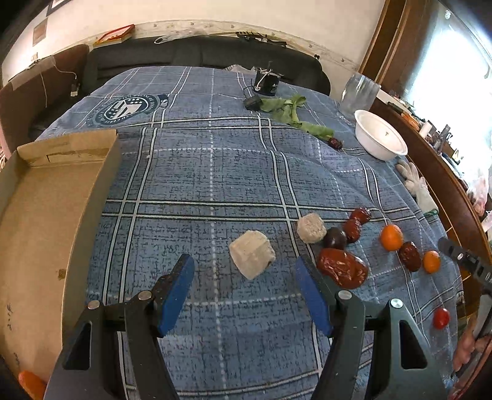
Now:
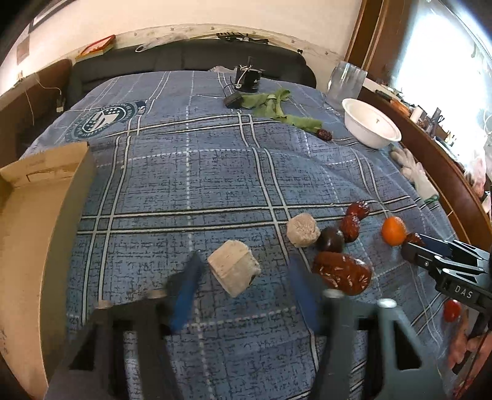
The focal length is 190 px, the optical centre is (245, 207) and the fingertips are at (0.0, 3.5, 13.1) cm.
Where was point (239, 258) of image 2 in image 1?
[258, 245]
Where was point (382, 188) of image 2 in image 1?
[384, 198]
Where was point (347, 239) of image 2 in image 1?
[349, 240]
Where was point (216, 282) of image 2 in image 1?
[234, 266]
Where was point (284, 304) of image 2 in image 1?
[291, 290]
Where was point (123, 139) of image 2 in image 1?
[150, 131]
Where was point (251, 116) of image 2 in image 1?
[270, 120]
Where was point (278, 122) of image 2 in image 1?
[294, 128]
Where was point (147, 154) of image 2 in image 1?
[173, 146]
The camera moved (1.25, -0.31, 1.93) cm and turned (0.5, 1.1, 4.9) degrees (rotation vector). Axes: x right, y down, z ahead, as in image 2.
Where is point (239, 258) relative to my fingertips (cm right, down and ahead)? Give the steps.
In image 1: (258, 245)
Lens distortion: small
With the camera's turn undone = (258, 245) rotated by (-0.5, -1.1, -4.9) degrees = (258, 246)
Parallax in x = 258 - 239 = 19 px
Pixels from centre = 258 - 245 = 13 px
Depth = (focal length · move right - pixels from centre · move ahead) / parallax = (190 · 1.25 - 13 · 1.93) / 19 = (237.5 - 25.09) / 19 = 212.41 / 19 = 11.2 cm
Right of the camera = (x - centre x) · depth / focal length = (239 - 245) · 11.2 / 190 = -0.4 cm
Down from the camera = (y - centre y) · depth / focal length = (258 - 207) · 11.2 / 190 = 3.0 cm
From the fingertips = (right, down, depth) - fingertips = (-0.4, 3.0, 11.2) - (0.0, 3.5, 13.1) = (-0.4, -0.5, -1.9) cm
Would the fingertips close on that exact spot? yes
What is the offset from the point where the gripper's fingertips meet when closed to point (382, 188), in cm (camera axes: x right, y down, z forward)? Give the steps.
In image 1: (384, 198)
Lens distortion: too large to triangulate
Depth ≈ 21.1 cm
Right of the camera ≈ 19.0 cm
Down from the camera ≈ -2.6 cm
From the fingertips = (right, down, depth) - fingertips = (19.0, -2.6, 21.1) - (0.0, 3.5, 13.1) = (19.0, -6.1, 8.0) cm
Would the fingertips close on that exact spot? no
